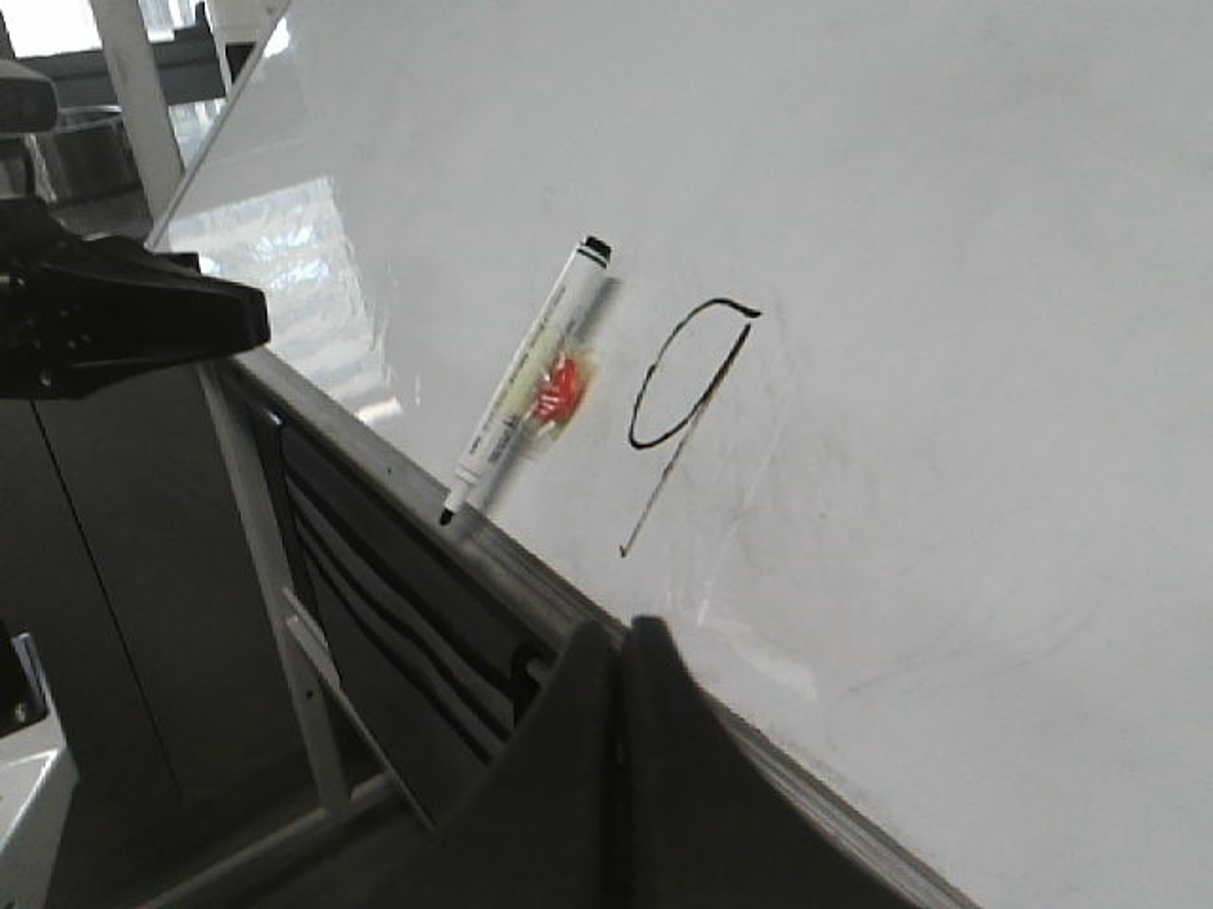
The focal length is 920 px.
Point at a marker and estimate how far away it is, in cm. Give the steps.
Location: (582, 275)
Edge pixels: (443, 525), (602, 242)
Size in pixels = sqrt((602 - 443)**2 + (525 - 242)**2) = 325 px
Real size ~ 14.0 cm
Distance from the camera = focal length * real size / size in pixels = 920 * 14.0 / 325 = 39.6 cm
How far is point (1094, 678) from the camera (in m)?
0.234
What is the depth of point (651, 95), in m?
0.444
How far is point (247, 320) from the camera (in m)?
0.345
